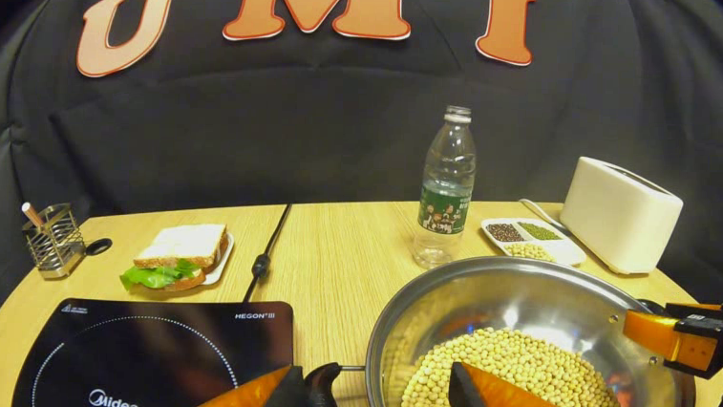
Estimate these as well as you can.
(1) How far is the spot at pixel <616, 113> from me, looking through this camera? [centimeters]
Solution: 58.9 cm.
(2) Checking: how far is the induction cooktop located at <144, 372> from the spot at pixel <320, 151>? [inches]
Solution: 20.3 in.
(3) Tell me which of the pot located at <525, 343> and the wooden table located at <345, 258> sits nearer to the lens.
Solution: The pot.
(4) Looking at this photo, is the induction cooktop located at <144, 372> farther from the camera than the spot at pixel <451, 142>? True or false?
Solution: False.
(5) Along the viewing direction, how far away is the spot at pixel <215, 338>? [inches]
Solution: 7.8 in.
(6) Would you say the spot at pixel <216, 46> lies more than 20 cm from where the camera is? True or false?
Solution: True.
